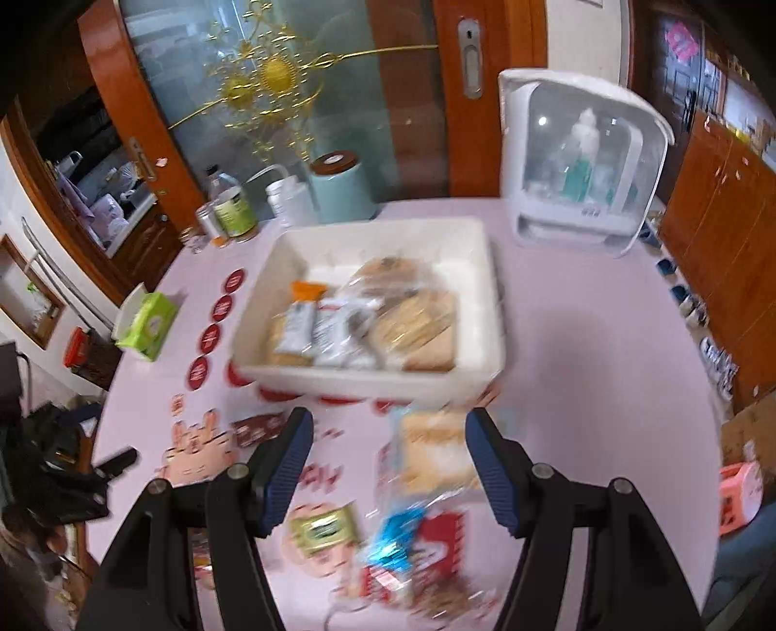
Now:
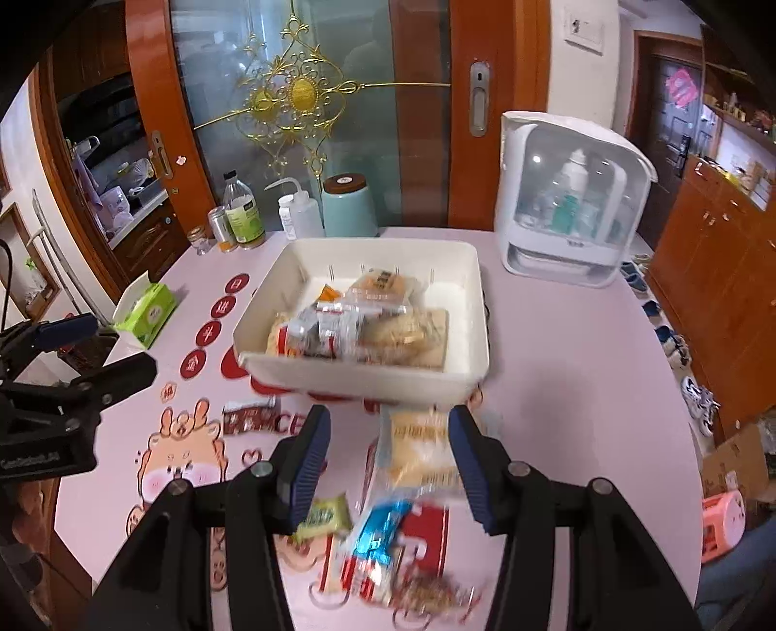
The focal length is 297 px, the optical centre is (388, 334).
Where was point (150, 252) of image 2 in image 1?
[150, 251]
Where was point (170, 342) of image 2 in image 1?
[173, 352]
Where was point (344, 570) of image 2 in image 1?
[365, 576]
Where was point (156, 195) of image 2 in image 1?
[148, 196]
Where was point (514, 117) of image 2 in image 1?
[513, 76]
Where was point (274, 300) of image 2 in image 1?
[271, 299]
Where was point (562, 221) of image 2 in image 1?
[574, 186]
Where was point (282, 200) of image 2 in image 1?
[270, 188]
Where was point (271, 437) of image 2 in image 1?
hidden
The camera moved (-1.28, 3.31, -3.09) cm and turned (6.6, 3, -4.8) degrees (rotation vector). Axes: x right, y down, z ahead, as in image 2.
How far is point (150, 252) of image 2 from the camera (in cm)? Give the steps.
In image 1: (150, 251)
Lens distortion: too large to triangulate
Depth ≈ 114.3 cm
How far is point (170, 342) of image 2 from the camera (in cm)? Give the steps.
In image 1: (173, 352)
Lens distortion: too large to triangulate
Depth ≈ 46.0 cm
